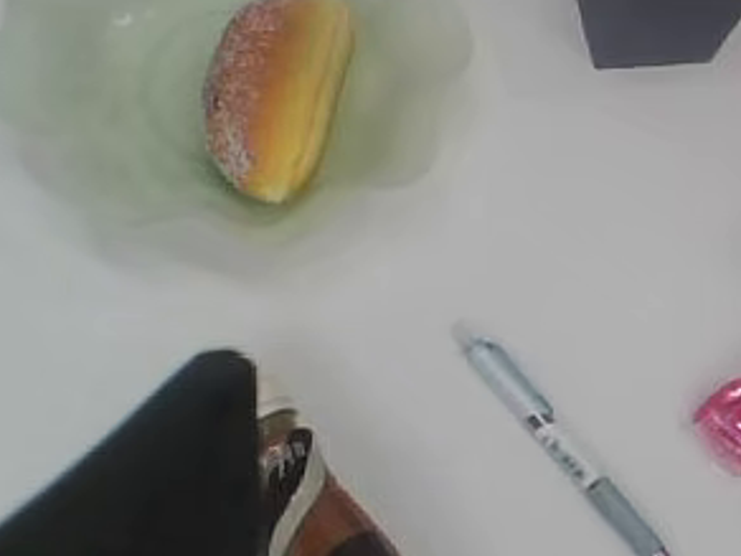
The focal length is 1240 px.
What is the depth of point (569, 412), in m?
0.589
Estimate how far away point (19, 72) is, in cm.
56.5
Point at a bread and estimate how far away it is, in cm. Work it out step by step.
Position in the image: (285, 49)
Edges: (209, 69), (335, 106)
Span in pixels = sqrt((335 - 209)^2 + (106 - 69)^2) = 131 px
Actual span ≈ 6.1 cm
Depth = focal length * actual span / span in pixels = 1240 * 6.1 / 131 = 57.7 cm
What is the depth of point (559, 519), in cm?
56.3
